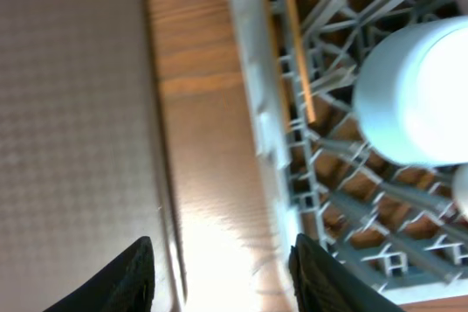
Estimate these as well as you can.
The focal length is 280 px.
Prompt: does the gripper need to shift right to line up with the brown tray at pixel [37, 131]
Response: no

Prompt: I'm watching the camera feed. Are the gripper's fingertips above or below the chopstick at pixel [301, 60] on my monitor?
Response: below

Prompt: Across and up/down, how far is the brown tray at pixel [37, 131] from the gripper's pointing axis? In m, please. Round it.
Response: 0.20 m left, 0.03 m down

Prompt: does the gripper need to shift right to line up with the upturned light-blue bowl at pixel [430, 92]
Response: yes

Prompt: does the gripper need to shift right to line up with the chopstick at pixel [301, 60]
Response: yes

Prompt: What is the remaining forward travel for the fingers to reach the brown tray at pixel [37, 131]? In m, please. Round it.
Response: 0.21 m

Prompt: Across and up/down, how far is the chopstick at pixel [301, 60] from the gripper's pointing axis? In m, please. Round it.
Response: 0.08 m right, 0.04 m up

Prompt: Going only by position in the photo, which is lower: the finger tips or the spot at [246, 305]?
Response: the spot at [246, 305]

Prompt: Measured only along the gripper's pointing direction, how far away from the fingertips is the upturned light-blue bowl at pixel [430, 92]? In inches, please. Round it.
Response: 5 in

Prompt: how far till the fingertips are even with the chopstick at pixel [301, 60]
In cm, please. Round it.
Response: 20 cm

